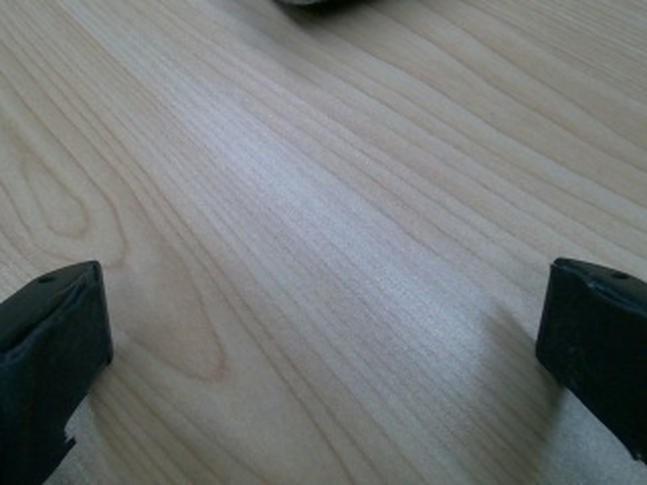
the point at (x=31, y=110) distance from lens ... 121mm
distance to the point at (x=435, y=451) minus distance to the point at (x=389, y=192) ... -27mm
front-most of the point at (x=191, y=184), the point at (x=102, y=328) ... the point at (x=102, y=328)
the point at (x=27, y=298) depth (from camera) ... 65mm
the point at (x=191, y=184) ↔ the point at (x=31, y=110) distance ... 56mm
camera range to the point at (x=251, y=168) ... 118mm
